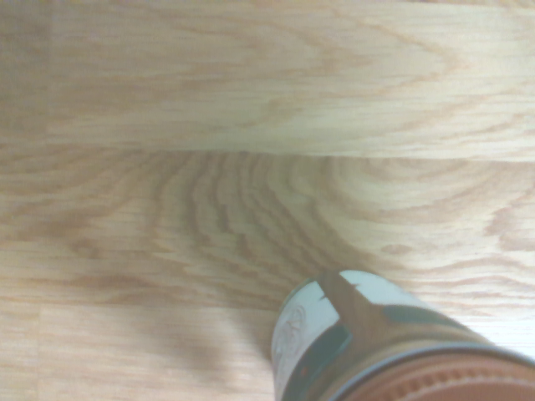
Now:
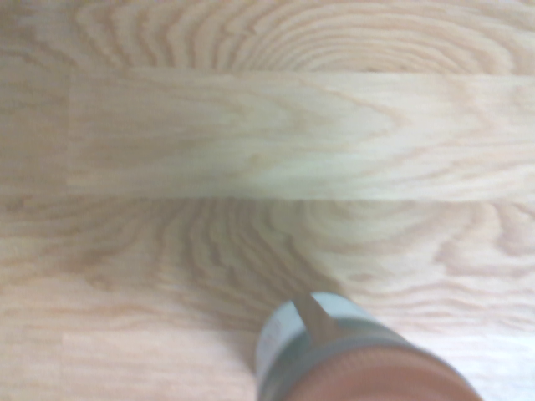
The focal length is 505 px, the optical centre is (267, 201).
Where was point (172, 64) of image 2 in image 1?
out of view
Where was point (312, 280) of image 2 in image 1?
[338, 252]
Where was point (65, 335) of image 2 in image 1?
[44, 309]
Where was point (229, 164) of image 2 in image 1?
[242, 111]
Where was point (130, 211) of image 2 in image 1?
[123, 165]
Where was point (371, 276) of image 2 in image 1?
[410, 250]
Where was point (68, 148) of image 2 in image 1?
[48, 86]
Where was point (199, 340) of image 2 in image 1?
[202, 319]
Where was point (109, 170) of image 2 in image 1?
[98, 115]
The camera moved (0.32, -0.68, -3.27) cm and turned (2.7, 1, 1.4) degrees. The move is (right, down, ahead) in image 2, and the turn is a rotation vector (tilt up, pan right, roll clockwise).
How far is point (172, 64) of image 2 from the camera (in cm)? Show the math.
Same point in image 1: out of view, so can't triangulate
Depth ≈ 19.8 cm
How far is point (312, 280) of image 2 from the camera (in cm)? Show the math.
Same point in image 1: (338, 252)
Lens distortion: small
With the camera's turn undone = (338, 252) rotated by (-2.7, -1, -1.4) degrees = (331, 274)
Disparity in x = 331 - 312 = 19 px
Pixels from centre = 331 - 267 = 64 px
Depth = (focal length × move right - pixels from centre × move ahead) / disparity = (505 × 0.32 - 64 × (-3.27)) / 19 = (161.6 - (-209.28)) / 19 = 370.88 / 19 = 19.5 cm
